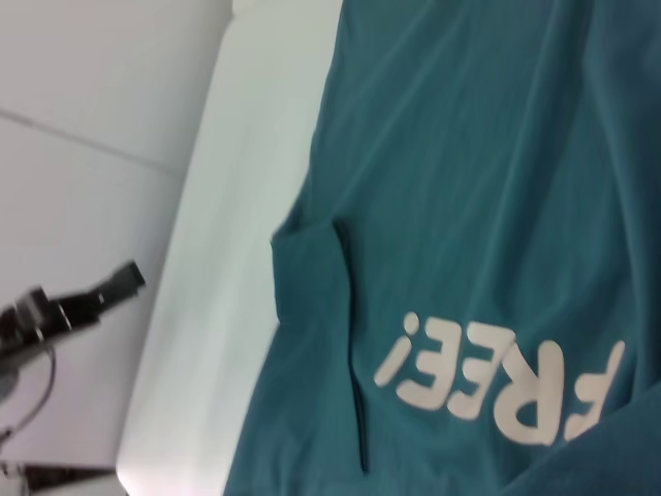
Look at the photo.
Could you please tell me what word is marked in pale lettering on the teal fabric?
"FREE!"

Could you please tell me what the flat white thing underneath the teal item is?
A tabletop

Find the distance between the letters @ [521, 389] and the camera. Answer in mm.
~321 millimetres

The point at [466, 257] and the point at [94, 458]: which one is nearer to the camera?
The point at [466, 257]

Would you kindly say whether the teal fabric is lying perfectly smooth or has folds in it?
It is spread out with some folds and creases in it.

